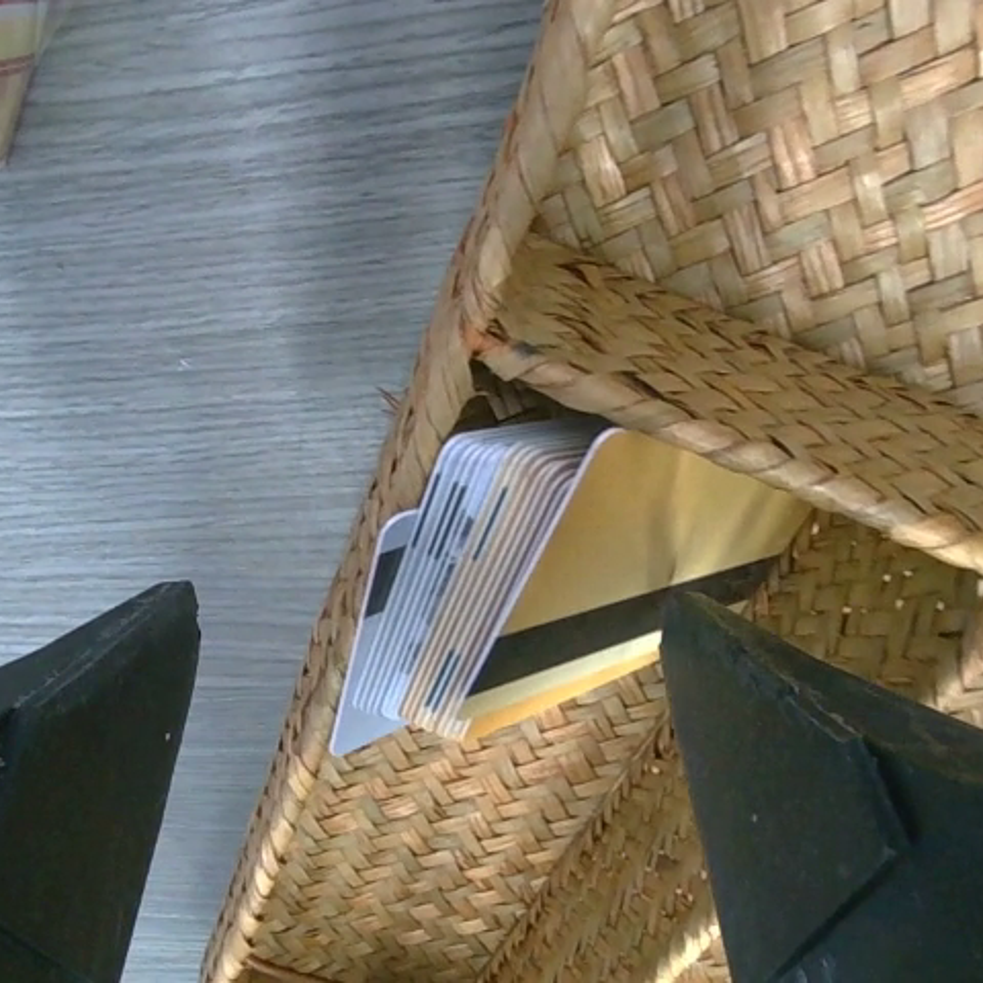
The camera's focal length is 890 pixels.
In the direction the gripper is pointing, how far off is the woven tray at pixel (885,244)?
2.0in
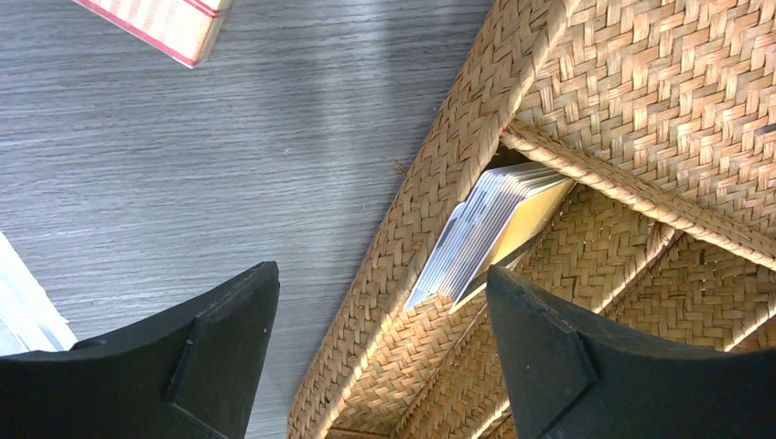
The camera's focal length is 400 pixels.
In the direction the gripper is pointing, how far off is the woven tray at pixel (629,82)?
3.2in
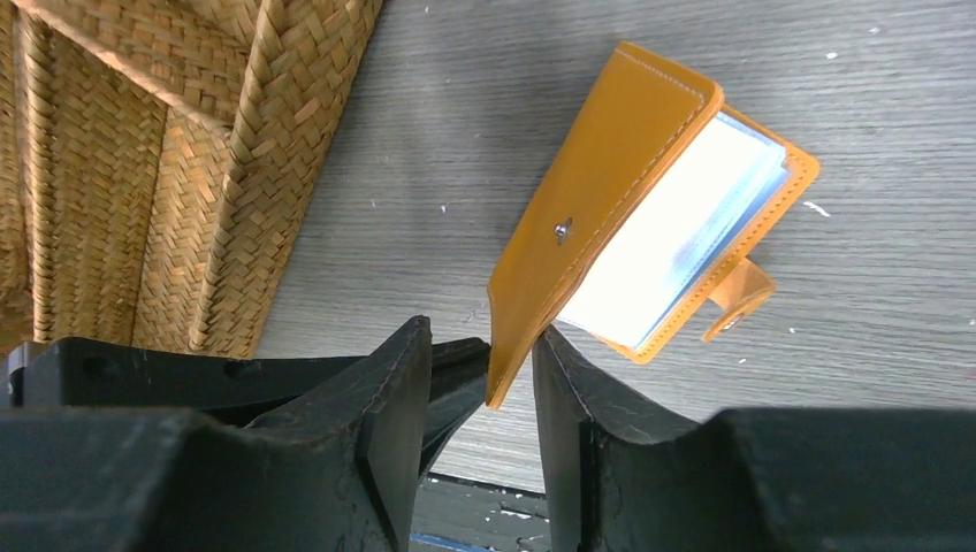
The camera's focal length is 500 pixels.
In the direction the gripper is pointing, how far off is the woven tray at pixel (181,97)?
2.6in
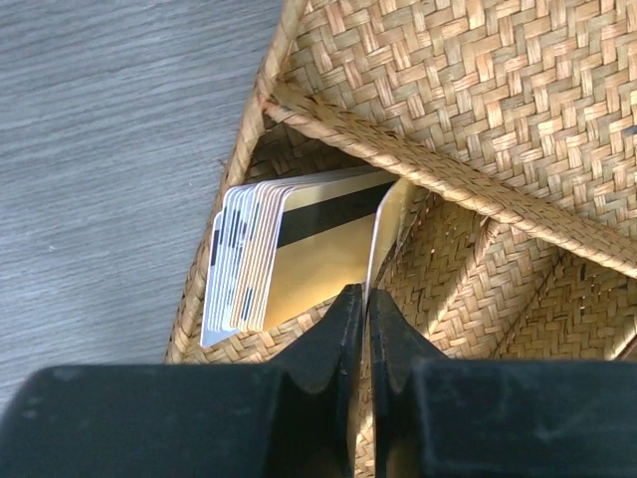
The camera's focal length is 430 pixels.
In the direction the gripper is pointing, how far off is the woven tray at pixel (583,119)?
3.4in
